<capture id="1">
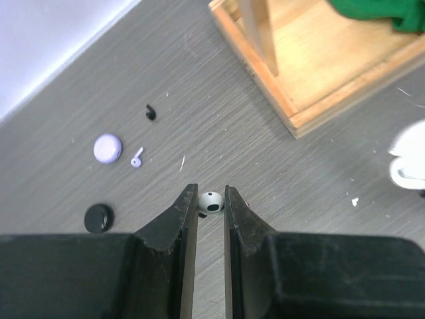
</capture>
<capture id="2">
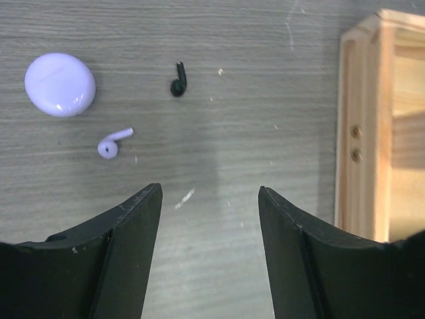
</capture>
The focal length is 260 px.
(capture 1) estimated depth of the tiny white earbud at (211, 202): 141 mm
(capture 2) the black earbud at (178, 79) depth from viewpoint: 230 mm
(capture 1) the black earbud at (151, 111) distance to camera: 432 mm
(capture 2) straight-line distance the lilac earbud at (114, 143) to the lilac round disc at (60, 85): 58 mm
